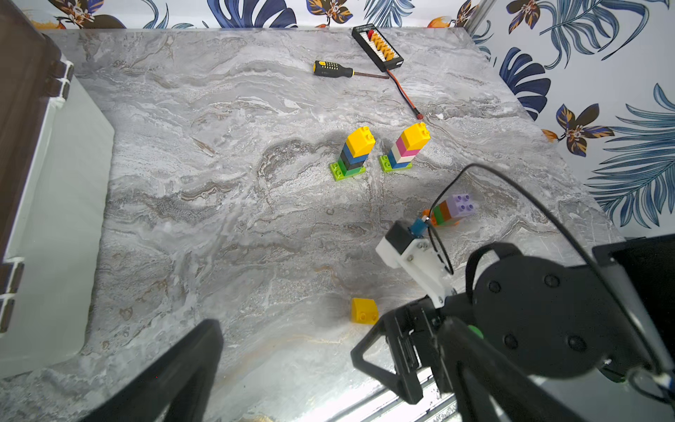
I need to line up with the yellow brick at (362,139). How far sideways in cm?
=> That's 4.7 centimetres right.
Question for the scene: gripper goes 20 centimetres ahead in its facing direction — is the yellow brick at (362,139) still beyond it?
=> yes
